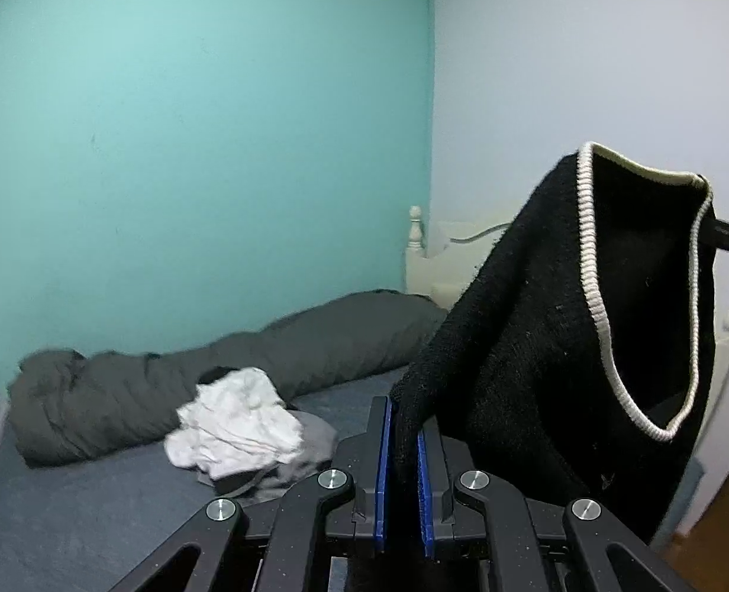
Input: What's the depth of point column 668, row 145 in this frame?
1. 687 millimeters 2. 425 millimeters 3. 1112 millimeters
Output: 1. 687 millimeters
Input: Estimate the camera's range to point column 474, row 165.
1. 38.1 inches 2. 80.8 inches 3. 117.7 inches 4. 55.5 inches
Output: 4. 55.5 inches
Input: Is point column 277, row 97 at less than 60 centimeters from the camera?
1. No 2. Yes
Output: 1. No
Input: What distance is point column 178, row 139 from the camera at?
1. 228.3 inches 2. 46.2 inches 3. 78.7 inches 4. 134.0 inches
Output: 2. 46.2 inches
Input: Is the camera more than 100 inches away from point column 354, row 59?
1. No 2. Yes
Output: 1. No
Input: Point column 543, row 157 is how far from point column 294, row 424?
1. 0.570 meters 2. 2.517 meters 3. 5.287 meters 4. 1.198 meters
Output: 4. 1.198 meters
